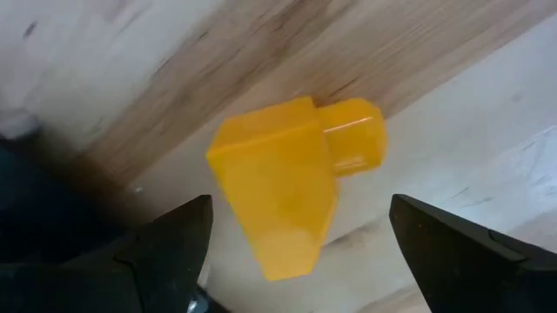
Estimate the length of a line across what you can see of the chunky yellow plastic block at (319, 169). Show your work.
Real size ≈ 5.7 cm
Endpoints: (235, 212), (385, 137)
Apparent size = √((385 - 235)² + (212 - 137)²) = 168 px
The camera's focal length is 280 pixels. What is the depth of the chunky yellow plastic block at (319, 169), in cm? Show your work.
Distance from the camera = focal length · real size / apparent size = 280 · 5.7 / 168 = 9.5 cm
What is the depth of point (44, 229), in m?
0.12
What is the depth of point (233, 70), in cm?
10.7
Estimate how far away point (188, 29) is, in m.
0.10
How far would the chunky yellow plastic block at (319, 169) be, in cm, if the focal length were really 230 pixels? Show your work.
Distance from the camera = focal length · real size / apparent size = 230 · 5.7 / 168 = 7.8 cm
